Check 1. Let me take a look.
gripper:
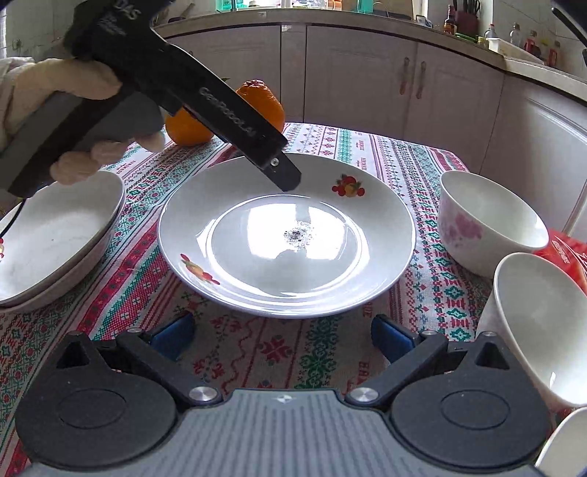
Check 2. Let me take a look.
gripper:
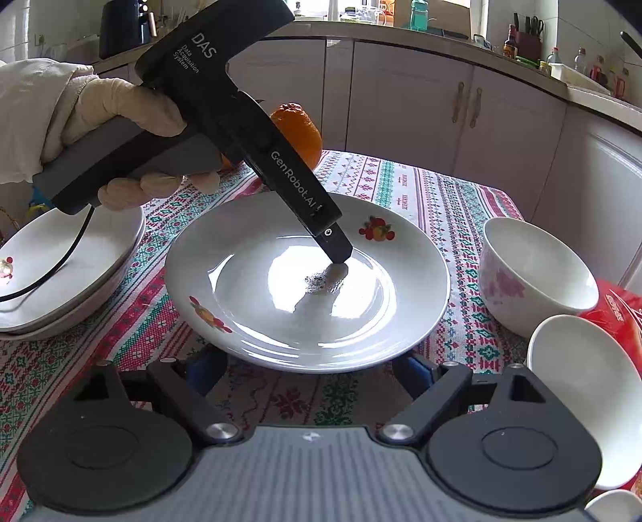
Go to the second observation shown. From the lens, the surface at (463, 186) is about 38.7 centimetres away.
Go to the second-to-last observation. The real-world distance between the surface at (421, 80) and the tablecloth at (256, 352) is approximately 100.9 centimetres.
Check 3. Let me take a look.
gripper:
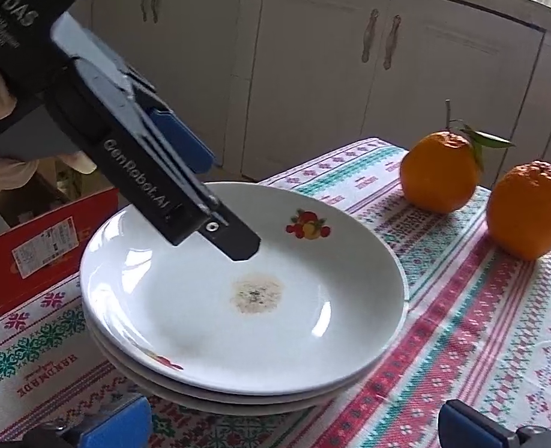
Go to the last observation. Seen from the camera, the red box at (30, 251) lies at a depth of 71.2 centimetres.
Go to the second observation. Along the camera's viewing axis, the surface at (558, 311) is 13.5 centimetres out.
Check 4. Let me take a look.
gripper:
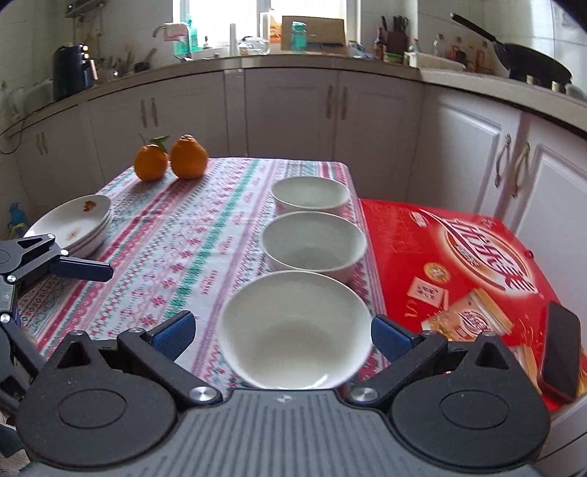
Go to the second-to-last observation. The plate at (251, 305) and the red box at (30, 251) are 62.2 centimetres apart.
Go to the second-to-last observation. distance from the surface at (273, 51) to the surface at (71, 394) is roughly 117.5 centimetres
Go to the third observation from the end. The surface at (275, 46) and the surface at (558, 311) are 101.8 centimetres apart.
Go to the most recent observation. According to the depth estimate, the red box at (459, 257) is 35.0 centimetres from the camera.
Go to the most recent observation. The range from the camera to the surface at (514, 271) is 31.9 centimetres.
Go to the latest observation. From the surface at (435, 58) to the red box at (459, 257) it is 102.8 centimetres.
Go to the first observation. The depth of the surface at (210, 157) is 33.0 centimetres.
